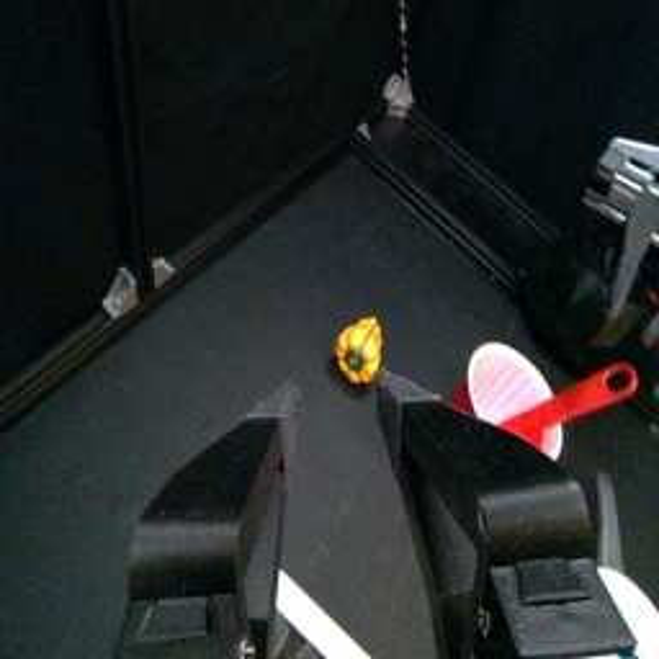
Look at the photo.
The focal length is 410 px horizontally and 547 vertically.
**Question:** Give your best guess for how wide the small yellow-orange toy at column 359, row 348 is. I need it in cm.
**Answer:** 5.0 cm

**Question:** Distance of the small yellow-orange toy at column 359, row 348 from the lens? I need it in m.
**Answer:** 0.456 m

